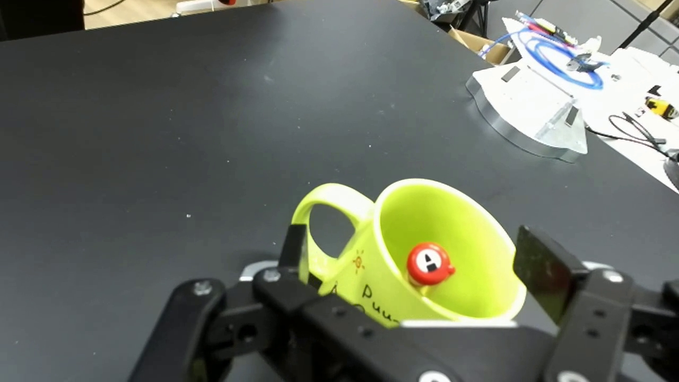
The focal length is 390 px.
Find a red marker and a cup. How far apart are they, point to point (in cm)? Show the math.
Red marker: at (430, 267), depth ~ 15.9 cm
Cup: at (423, 213), depth ~ 23.0 cm
Offset in the image plane ~ 2.2 cm
Depth offset = 23.0 - 15.9 = 7.1 cm
Distance = sqrt(offset in the image plane**2 + depth offset**2) = sqrt(2.2**2 + 7.1**2) = 7.4 cm
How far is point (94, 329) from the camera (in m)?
0.198
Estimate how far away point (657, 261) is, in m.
0.448
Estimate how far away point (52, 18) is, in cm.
40.2
